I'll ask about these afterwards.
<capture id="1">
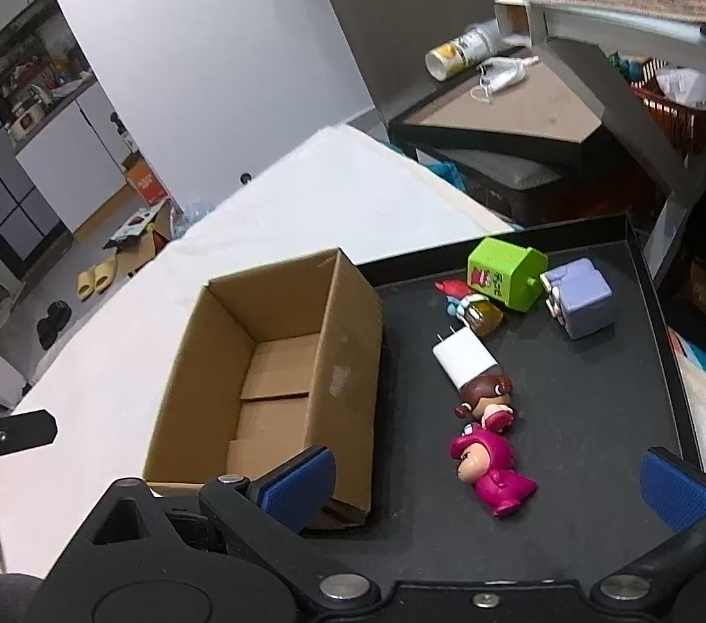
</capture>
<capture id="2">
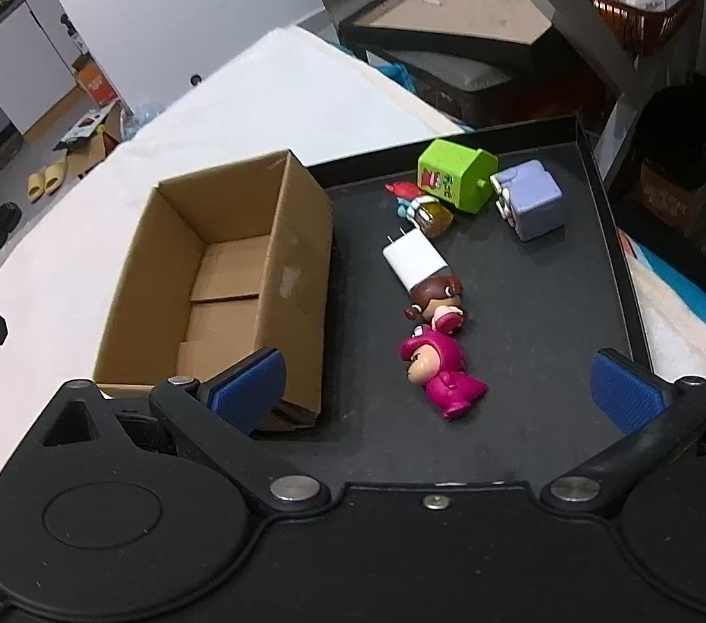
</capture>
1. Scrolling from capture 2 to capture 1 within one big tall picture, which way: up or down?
Up.
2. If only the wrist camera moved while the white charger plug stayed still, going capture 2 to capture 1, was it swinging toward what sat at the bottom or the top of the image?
The top.
